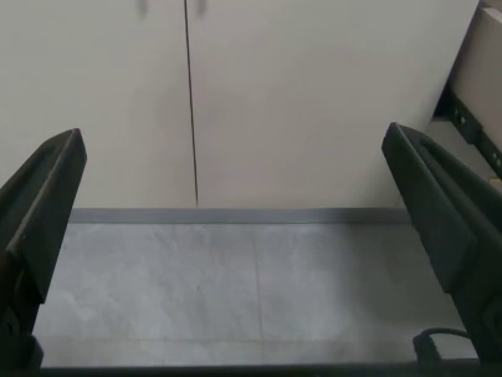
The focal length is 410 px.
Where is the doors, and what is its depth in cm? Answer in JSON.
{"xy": [307, 66], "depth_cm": 60.8}
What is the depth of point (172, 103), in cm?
65.6
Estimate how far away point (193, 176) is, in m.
0.76
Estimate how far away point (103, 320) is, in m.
0.76
